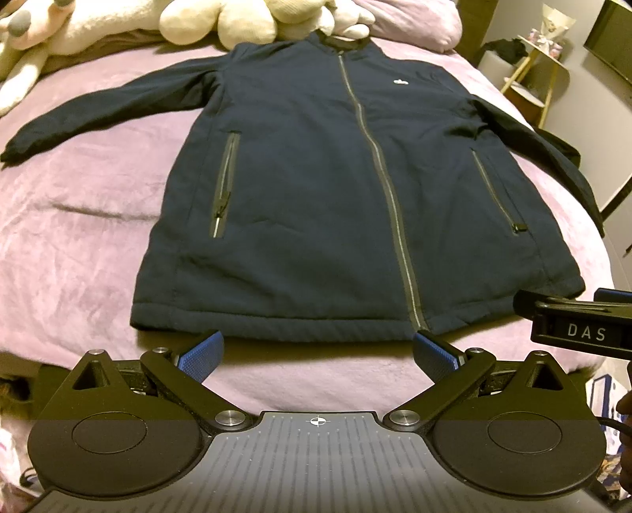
Find the distance between the spot at (471, 165) and the spot at (216, 413). Report lengths in meters. -> 0.437 m
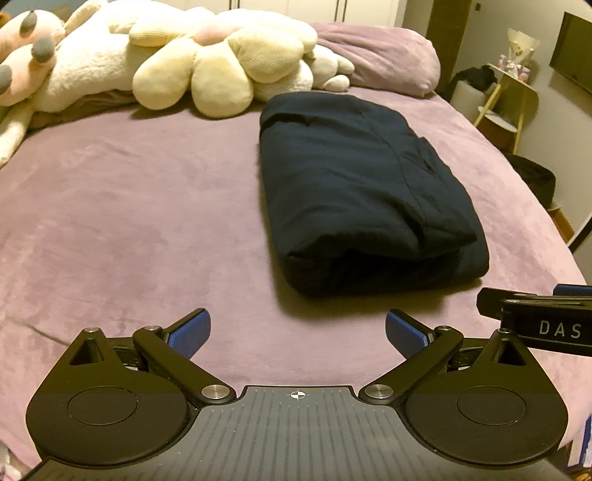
Find the distance between the spot at (528, 237) and the spot at (144, 414). Report lengths in meters. -> 0.611 m
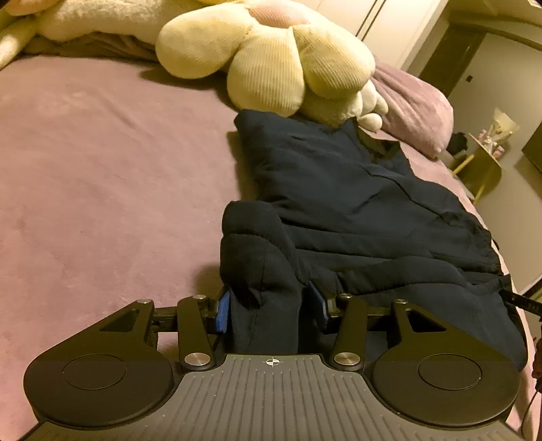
Find the distance between the spot at (232, 427) and the spot at (368, 137). Report lengths in meters. -> 0.550 m
